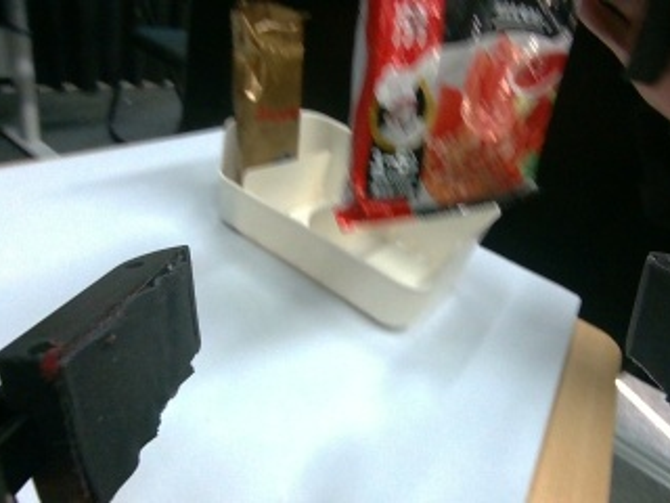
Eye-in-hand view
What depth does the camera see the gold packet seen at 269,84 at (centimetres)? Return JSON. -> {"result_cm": 40.0}
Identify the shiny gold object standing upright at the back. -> It is a gold foil packet.
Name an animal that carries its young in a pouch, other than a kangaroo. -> A wombat.
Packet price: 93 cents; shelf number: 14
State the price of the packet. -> The packet costs 93 cents.
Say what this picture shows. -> A red packet is held above a cream-coloured tray on a white table, with a gold packet standing in the tray and dark gripper jaws at the edges.
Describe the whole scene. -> A cream tray with compartments sits on a white tabletop, with a gold foil packet upright at one end. A red packet with a food picture is held over the other end, and part of a hand shows at the top right. Dark gripper jaws appear on both sides, and the background is mostly dark.
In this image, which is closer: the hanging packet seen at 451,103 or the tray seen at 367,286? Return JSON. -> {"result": "hanging packet"}
